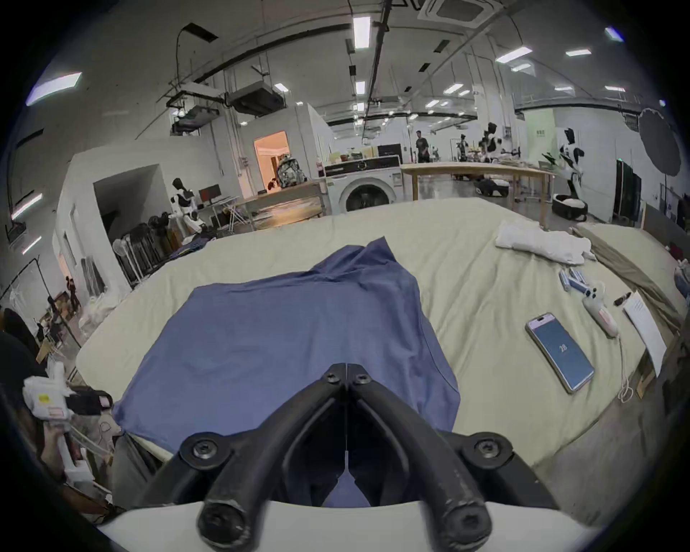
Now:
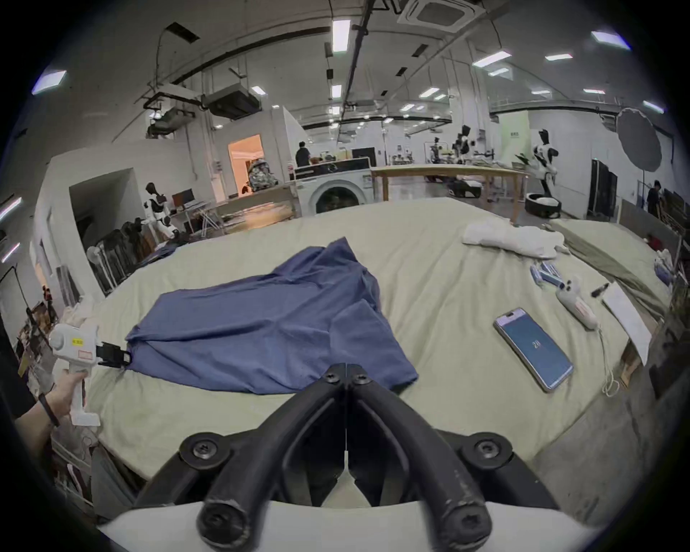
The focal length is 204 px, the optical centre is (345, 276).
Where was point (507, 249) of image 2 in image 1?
[538, 254]
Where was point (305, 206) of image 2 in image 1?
[335, 203]
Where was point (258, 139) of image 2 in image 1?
[284, 136]
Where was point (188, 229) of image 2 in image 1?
[216, 223]
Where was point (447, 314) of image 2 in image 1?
[483, 316]
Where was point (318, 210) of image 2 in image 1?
[348, 208]
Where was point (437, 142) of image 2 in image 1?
[464, 139]
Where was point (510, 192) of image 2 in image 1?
[537, 192]
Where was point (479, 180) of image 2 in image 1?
[506, 180]
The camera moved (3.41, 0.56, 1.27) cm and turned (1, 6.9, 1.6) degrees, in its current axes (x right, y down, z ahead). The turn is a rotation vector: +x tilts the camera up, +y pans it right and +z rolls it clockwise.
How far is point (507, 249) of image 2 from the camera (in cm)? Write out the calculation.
Same point in image 1: (538, 254)
Lens distortion: too large to triangulate
Estimated depth ≈ 44.0 cm
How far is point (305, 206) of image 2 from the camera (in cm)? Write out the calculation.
Same point in image 1: (335, 203)
Lens distortion: small
Corrected for the turn = (335, 203) rotated by (-1, -6.9, -1.6) degrees = (308, 207)
Disparity in x = 308 − 305 = 3 px, too small to triangulate
Estimated depth ≈ 155.2 cm
